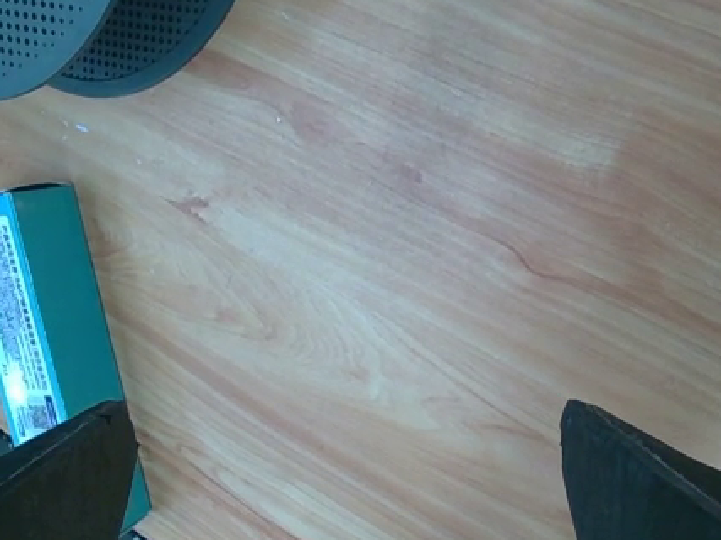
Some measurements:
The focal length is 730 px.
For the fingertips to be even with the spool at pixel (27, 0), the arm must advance 177 millimetres.
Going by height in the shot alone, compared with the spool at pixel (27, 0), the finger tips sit lower.
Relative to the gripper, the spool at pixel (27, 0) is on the left.
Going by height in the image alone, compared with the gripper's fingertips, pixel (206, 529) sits lower.
